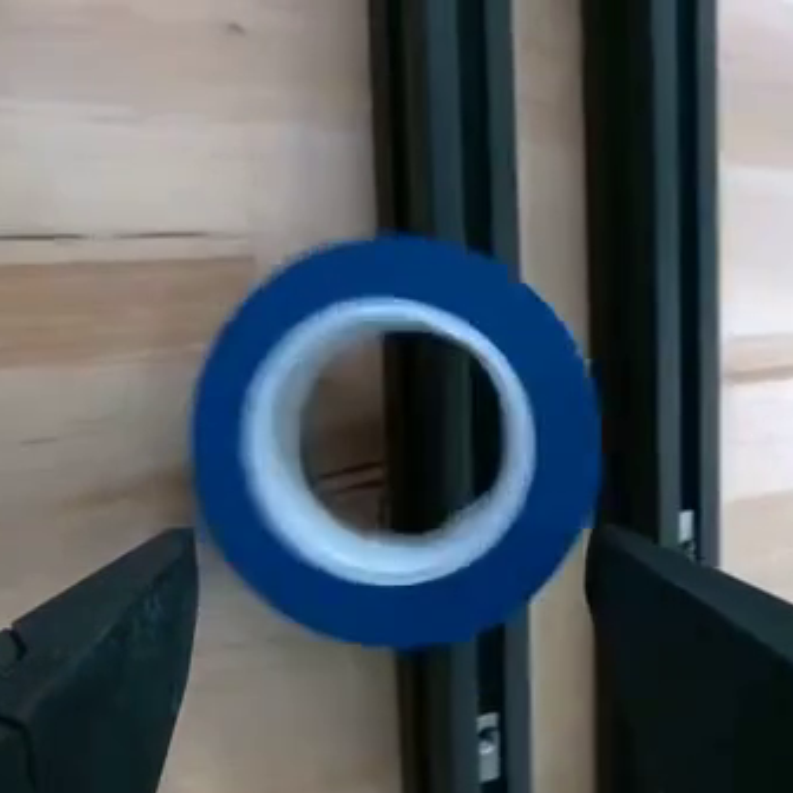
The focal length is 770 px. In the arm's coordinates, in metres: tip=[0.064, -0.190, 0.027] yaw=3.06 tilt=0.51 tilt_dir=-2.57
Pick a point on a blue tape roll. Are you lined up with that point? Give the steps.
Blue tape roll: at (395, 442)
Going straight down, the gripper lands at: (368, 535)
Offset right in the image ≈ 0.022 m
Offset up in the image ≈ 0.012 m
Image right, in the arm's axes = (cos(yaw), sin(yaw)) = (cos(3.06), sin(3.06)) = (-0.997, 0.082)
Image up, in the arm's axes = (-sin(yaw), cos(yaw)) = (-0.082, -0.997)
Move = offset right × image right + offset up × image up = 0.022 × (-0.997, 0.082) + 0.012 × (-0.082, -0.997) = (-0.023, -0.010) m
New position = tip + move = (0.064, -0.190) + (-0.023, -0.010) = (0.041, -0.200) m
Length of the move = √((-0.023)² + (-0.010)²) = 0.025 m
Lined up (within 0.02 m)? 0.025 ≥ 0.02, so no
